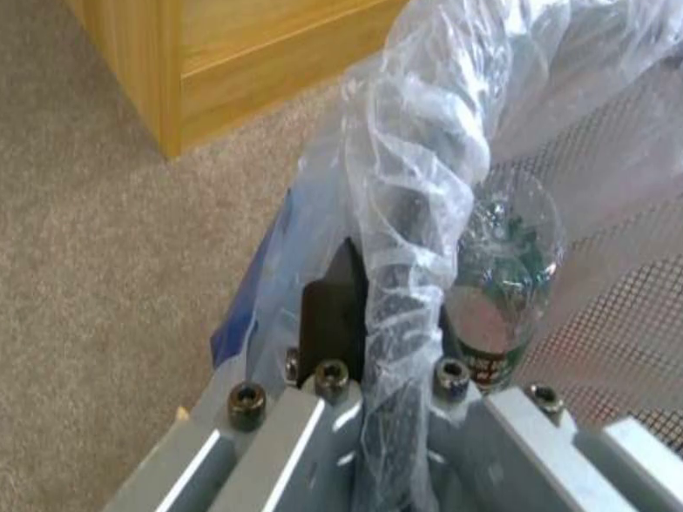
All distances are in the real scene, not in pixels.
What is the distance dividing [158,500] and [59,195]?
0.492 metres

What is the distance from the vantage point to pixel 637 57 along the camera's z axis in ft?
0.508

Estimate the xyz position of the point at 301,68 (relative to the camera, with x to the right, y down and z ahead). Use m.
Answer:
(-0.058, -0.202, 0.618)

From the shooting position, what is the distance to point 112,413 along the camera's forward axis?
38.1 centimetres

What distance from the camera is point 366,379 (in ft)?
0.342

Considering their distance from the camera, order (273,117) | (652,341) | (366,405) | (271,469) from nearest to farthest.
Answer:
(271,469)
(366,405)
(652,341)
(273,117)

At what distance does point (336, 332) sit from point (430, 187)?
0.123 ft

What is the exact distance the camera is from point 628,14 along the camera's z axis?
14.7 cm

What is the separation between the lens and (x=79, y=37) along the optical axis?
0.582 metres

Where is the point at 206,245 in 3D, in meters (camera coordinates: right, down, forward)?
(-0.159, -0.009, 0.493)

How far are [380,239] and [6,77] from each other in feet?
1.999

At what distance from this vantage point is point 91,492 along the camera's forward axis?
1.137 feet

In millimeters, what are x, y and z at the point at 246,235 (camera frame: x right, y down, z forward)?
(-117, -19, 516)

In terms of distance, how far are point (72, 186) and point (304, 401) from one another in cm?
49.7

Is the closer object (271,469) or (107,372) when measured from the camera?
(271,469)

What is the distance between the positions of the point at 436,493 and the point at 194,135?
0.511 m

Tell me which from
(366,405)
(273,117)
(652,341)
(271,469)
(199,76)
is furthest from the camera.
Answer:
(273,117)

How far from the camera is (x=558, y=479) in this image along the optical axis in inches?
2.79

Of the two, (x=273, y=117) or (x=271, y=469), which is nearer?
(x=271, y=469)

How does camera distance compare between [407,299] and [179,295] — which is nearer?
[407,299]

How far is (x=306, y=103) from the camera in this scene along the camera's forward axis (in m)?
0.658

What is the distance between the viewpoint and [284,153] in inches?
23.51

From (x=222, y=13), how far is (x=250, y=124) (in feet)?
0.370
